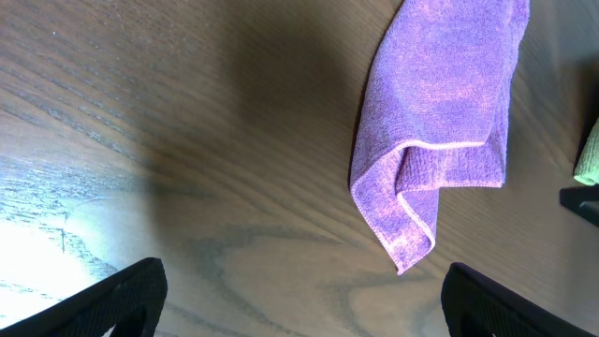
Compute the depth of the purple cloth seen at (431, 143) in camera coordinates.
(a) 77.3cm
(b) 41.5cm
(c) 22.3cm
(c) 22.3cm
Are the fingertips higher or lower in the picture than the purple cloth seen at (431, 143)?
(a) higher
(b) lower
(b) lower
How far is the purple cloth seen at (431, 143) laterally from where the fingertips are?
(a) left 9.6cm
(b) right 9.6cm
(b) right 9.6cm
